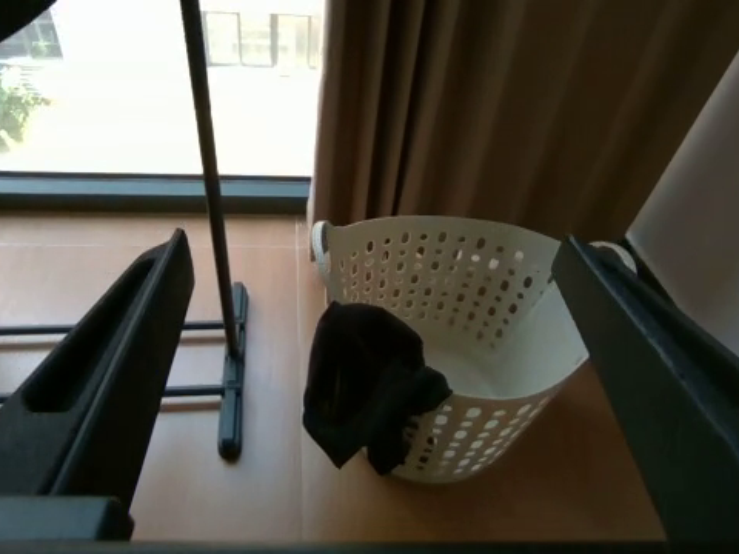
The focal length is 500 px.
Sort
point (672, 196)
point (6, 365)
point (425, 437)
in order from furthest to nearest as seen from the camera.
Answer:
point (672, 196) > point (6, 365) > point (425, 437)

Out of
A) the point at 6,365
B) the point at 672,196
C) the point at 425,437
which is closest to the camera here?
the point at 425,437

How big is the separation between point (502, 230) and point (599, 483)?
1.517ft

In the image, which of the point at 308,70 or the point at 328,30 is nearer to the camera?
the point at 328,30

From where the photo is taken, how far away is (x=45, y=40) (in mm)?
1130

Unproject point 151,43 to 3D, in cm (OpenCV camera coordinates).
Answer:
(-52.4, -56.1, 116.1)

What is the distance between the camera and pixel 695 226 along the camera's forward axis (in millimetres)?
1096

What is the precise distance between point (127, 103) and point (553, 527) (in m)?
1.317

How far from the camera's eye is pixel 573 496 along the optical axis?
84.4cm

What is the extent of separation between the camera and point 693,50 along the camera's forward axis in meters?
1.015

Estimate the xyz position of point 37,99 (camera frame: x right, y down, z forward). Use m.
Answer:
(-0.842, -0.452, 1.205)

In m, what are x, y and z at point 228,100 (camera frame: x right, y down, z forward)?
(-0.352, -0.439, 1.220)

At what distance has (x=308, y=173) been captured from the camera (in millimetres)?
1360

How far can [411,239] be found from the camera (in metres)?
0.905

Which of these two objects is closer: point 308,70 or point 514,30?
point 514,30

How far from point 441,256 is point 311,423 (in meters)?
0.418

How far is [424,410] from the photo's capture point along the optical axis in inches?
24.35

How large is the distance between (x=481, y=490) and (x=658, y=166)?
0.818 metres

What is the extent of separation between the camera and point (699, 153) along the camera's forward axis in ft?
3.564

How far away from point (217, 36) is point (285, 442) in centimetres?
90.9

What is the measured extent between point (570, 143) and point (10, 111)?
1.365 m

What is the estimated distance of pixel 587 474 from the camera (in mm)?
882

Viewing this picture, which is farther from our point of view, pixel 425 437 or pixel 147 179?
pixel 147 179
